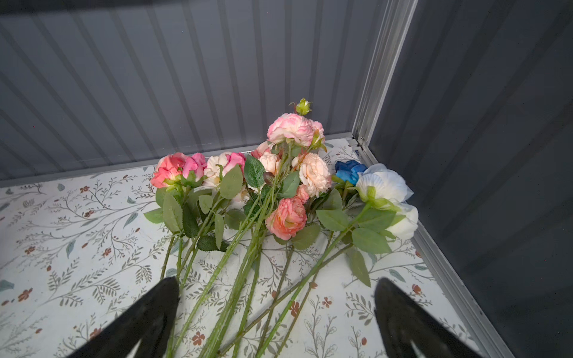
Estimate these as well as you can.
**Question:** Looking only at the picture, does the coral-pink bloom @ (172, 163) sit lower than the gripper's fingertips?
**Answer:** no

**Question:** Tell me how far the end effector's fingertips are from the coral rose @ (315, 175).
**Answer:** about 23.0 centimeters

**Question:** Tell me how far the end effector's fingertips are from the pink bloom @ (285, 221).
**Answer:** about 21.2 centimeters

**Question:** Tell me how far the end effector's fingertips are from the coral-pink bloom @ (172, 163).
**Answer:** about 37.4 centimeters

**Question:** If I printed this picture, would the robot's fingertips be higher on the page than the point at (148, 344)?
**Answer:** yes

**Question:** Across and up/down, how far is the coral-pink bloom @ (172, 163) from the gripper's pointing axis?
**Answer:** left 21.1 centimeters and down 6.9 centimeters

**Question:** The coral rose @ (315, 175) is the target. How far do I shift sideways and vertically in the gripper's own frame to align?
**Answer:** right 5.6 centimeters and down 5.2 centimeters

